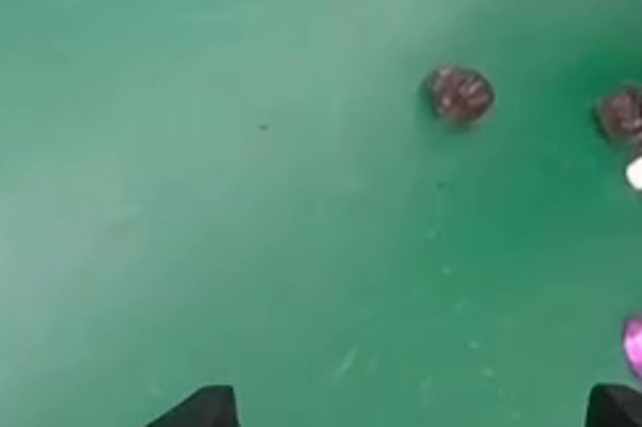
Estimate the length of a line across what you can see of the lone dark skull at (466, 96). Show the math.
Physical size ≈ 2.4 cm
Edges: (425, 96), (493, 96)
Size in pixels = 493 - 425 = 68 px
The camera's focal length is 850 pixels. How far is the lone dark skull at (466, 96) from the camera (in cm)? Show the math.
Depth = focal length * physical size / size in pixels = 850 * 2.4 / 68 = 30.0 cm
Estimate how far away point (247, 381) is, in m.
0.26
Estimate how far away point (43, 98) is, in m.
0.25
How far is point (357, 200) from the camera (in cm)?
28.5
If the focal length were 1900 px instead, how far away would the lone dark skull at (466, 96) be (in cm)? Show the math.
Depth = focal length * physical size / size in pixels = 1900 * 2.4 / 68 = 67.1 cm
